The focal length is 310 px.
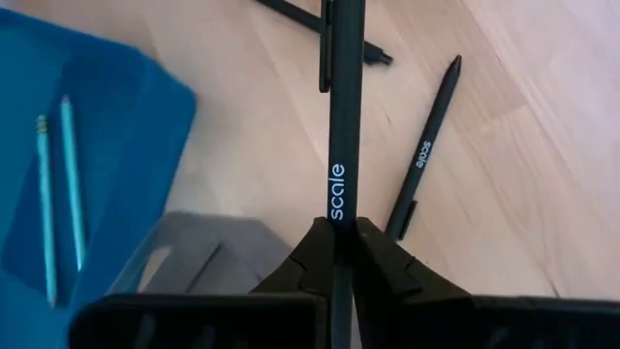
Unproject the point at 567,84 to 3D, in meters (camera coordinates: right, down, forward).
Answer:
(0.164, -0.060, 0.200)

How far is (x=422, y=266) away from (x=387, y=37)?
205 mm

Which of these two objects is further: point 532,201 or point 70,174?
point 70,174

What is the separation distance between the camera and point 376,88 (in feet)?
0.760

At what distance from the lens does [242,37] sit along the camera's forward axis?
0.263m

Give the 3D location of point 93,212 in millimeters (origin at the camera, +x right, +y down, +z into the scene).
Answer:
(-206, 33, 292)

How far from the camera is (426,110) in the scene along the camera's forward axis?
22.1 centimetres

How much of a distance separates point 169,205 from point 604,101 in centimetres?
32.6

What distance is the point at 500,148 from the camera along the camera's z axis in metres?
0.208

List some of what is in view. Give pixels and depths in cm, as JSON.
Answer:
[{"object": "held black pen", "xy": [345, 115], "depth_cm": 9.3}]

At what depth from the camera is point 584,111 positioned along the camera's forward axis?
0.644 ft

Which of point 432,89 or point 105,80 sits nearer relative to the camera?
point 432,89

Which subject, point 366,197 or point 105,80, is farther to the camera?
point 105,80

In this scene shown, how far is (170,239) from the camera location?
0.889 feet

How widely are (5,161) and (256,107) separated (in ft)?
0.833

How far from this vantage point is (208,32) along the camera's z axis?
0.272 meters

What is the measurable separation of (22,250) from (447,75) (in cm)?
42.1

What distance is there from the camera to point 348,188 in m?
0.096
